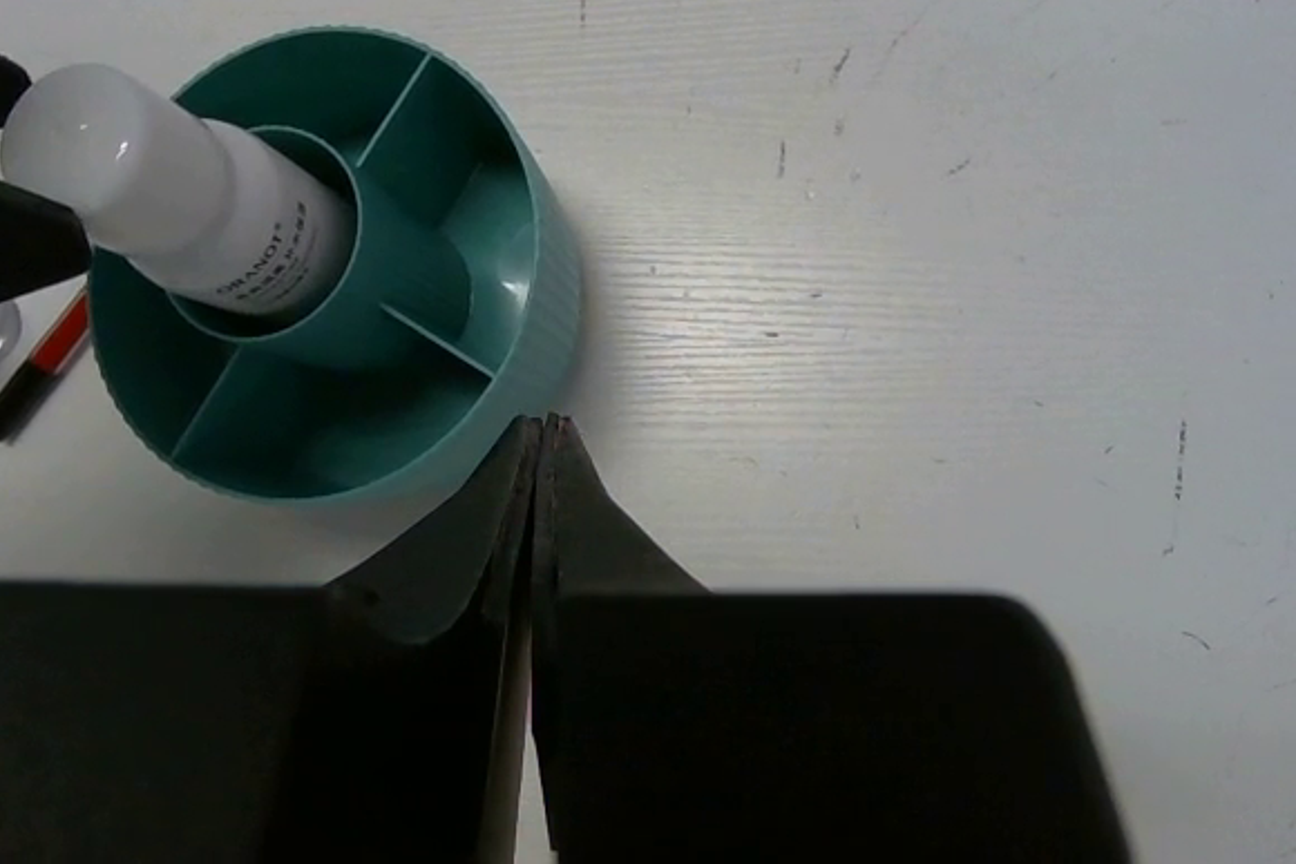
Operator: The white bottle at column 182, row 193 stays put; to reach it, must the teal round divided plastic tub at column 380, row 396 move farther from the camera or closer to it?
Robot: Closer
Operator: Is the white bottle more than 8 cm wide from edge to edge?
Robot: Nope
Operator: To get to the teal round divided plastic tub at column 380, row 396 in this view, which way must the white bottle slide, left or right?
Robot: Right
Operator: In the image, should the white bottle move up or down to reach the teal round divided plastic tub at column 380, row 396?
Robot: Down
